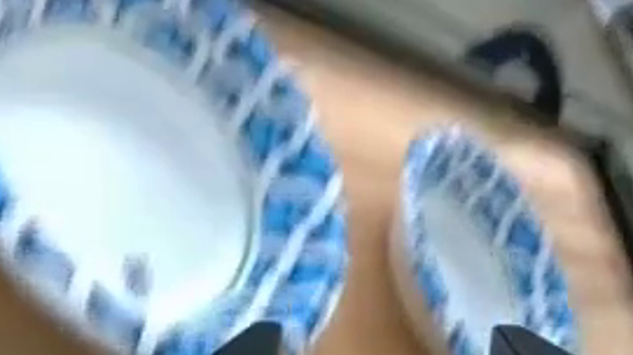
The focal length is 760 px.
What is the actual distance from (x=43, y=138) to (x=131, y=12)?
71mm

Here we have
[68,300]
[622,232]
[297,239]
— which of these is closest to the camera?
[68,300]

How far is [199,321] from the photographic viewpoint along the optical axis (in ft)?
0.98

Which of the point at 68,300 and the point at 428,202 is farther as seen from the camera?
the point at 428,202

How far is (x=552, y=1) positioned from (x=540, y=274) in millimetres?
4272

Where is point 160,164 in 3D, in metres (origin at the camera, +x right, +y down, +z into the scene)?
(-0.069, -0.005, 0.336)

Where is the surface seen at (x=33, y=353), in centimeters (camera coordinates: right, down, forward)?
(-9.5, 6.0, 25.3)

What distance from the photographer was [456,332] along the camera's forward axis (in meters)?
0.38

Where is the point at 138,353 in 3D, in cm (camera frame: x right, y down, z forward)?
(-5.4, 5.4, 22.8)

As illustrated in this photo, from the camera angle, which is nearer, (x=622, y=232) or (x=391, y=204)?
(x=391, y=204)

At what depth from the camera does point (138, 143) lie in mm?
332

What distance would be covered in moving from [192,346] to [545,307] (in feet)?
1.07

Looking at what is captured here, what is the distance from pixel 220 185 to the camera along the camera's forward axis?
35.9 centimetres

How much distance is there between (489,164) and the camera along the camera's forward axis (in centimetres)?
50.5

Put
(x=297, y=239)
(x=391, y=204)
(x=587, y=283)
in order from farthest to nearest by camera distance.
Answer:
1. (x=587, y=283)
2. (x=391, y=204)
3. (x=297, y=239)

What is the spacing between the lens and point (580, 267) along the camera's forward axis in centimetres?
66.7

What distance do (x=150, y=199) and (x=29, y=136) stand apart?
0.06m

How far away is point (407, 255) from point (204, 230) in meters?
0.12

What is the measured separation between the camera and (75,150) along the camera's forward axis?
304mm

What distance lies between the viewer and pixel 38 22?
301mm

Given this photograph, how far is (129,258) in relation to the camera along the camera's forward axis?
30.1 centimetres

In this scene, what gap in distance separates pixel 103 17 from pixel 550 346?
0.28 meters
